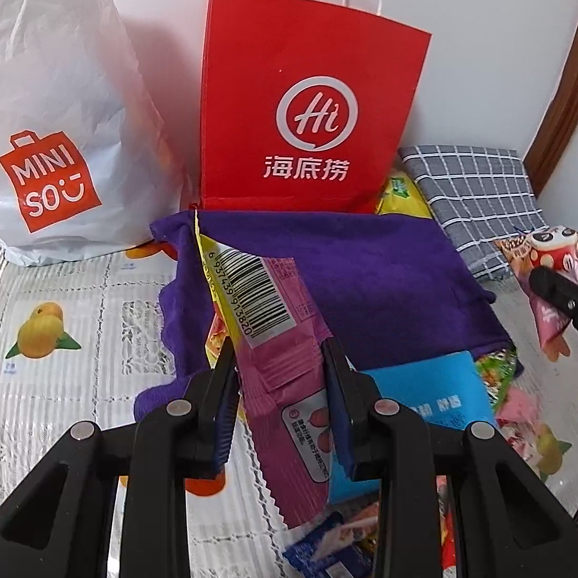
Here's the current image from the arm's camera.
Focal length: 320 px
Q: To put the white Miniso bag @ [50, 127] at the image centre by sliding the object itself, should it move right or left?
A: Right.
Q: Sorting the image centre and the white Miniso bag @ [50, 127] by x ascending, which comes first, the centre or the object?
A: The object.
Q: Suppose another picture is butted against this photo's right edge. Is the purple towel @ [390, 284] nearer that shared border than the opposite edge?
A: Yes.
